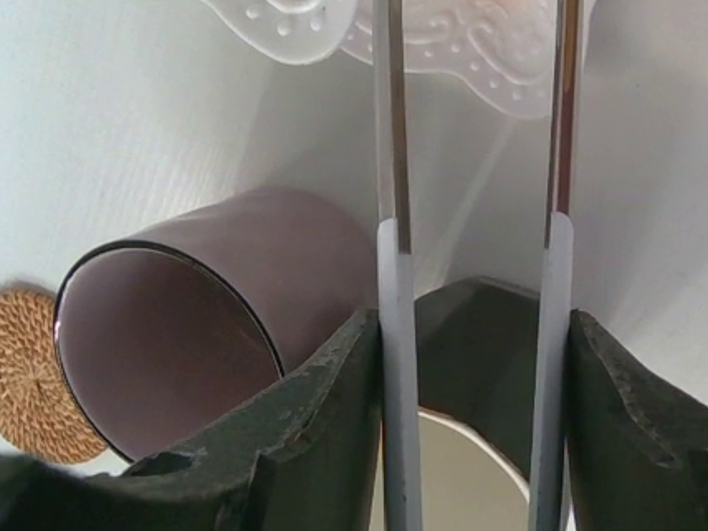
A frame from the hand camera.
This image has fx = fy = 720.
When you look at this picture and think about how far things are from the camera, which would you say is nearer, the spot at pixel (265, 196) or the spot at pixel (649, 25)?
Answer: the spot at pixel (649, 25)
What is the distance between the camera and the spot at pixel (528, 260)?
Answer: 26.6 centimeters
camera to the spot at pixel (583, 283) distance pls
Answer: 26.0 centimeters
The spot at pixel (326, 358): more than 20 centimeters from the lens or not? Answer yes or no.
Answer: no
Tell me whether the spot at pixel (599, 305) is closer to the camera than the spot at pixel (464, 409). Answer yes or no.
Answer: no
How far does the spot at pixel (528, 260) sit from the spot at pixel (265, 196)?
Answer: 10.5 centimeters
